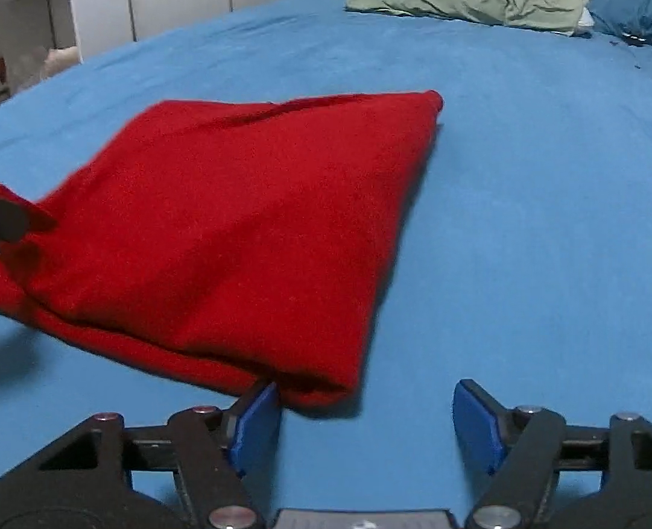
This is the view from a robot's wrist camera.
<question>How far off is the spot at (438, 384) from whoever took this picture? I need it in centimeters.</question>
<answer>Roughly 16.7 cm.</answer>
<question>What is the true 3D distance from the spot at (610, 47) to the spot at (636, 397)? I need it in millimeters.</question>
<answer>Roughly 1083 mm.</answer>
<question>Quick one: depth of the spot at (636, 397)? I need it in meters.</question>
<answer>Roughly 0.147 m.</answer>
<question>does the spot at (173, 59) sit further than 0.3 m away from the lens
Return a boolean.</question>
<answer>True</answer>
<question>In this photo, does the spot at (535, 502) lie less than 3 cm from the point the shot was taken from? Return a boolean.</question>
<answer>False</answer>
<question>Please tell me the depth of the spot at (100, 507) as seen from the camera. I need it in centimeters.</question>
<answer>Roughly 5.4 cm.</answer>
